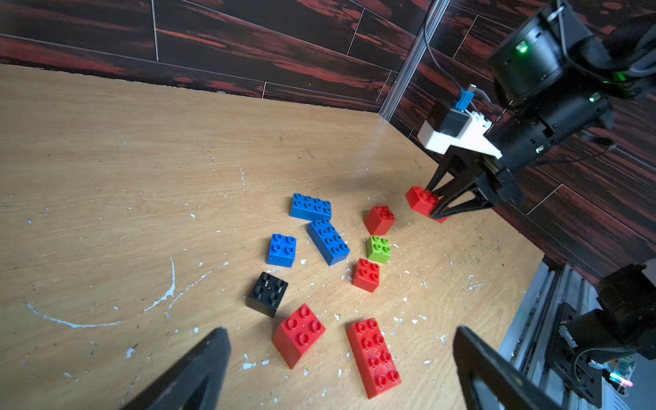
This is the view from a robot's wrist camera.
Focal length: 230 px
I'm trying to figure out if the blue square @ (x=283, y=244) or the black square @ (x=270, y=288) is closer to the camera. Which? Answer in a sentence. Between the blue square @ (x=283, y=244) and the black square @ (x=270, y=288), the one more in the foreground is the black square.
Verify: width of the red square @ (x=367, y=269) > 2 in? no
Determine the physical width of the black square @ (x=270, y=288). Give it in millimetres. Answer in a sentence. A grasp on the black square @ (x=270, y=288) requires a jaw opening of about 31 mm.
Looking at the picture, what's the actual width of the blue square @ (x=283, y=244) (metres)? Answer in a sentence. A grasp on the blue square @ (x=283, y=244) requires a jaw opening of about 0.031 m.
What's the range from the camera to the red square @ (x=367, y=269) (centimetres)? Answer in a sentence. The red square @ (x=367, y=269) has a depth from the camera of 31.1 cm.
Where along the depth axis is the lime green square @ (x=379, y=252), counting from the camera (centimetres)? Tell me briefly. The lime green square @ (x=379, y=252) sits 34.2 cm from the camera.
